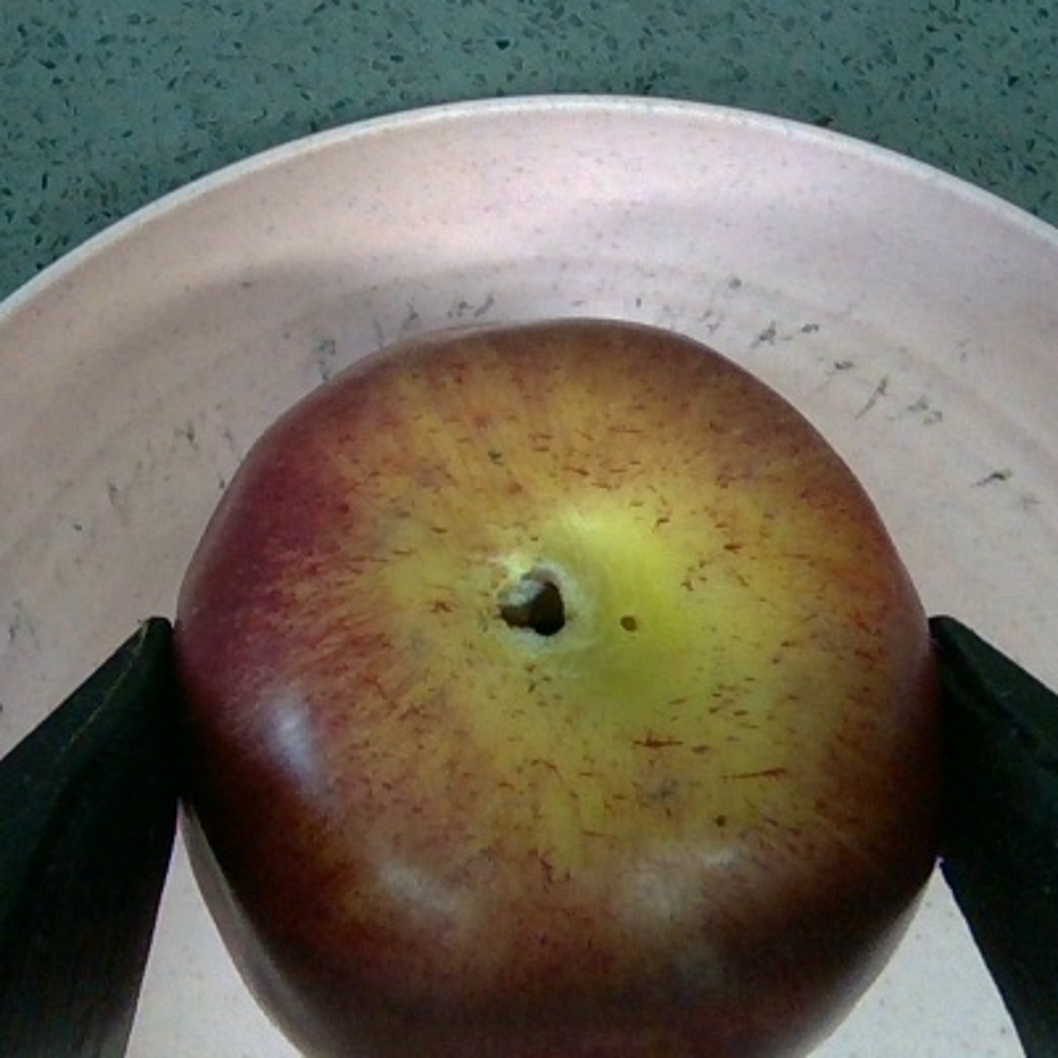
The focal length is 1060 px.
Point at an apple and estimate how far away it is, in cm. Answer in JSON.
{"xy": [558, 660], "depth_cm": 8.1}
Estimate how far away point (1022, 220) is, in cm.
14.9
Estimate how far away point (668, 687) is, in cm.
8.0
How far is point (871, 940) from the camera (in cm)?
8.1
